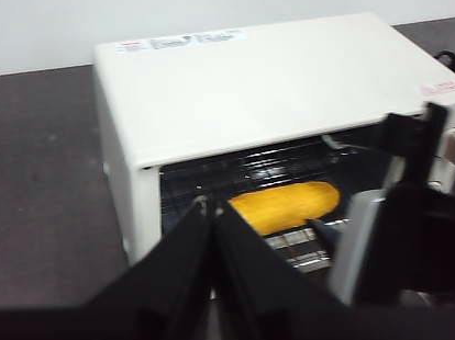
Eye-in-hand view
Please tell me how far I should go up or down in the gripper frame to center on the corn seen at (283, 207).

down by 18.8cm

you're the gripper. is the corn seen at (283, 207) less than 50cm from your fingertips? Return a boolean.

true

